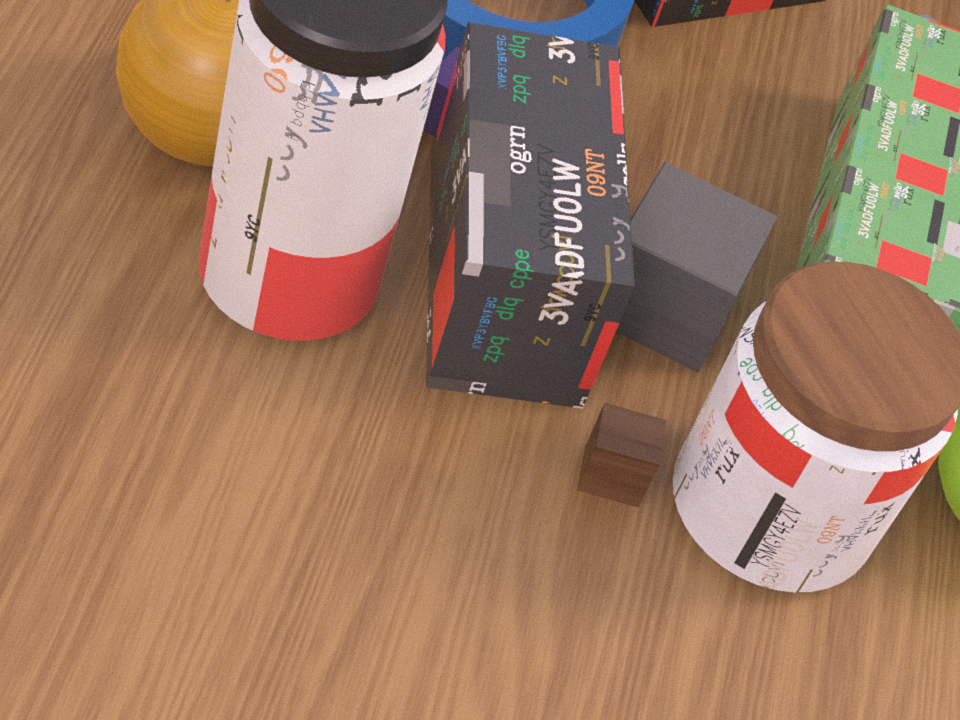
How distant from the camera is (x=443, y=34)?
2.133 ft

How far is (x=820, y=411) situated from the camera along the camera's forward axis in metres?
0.63

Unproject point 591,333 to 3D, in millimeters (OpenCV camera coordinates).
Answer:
(40, -9, 699)

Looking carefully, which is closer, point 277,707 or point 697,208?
point 277,707

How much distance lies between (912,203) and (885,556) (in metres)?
0.14

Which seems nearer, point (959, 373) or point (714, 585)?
point (959, 373)

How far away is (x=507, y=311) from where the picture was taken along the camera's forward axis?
2.262ft

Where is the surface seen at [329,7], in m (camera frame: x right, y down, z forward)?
(-0.048, -0.112, 0.617)

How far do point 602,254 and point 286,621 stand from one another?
168 mm

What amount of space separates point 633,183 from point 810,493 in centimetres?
20.9

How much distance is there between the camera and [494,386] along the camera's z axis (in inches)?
28.47

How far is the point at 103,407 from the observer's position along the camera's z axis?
68.8 centimetres

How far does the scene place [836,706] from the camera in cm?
67.6

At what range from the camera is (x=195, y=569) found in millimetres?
655

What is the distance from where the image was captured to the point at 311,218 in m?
0.67

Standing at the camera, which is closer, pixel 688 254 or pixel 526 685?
pixel 526 685

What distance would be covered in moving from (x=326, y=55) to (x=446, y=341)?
132mm
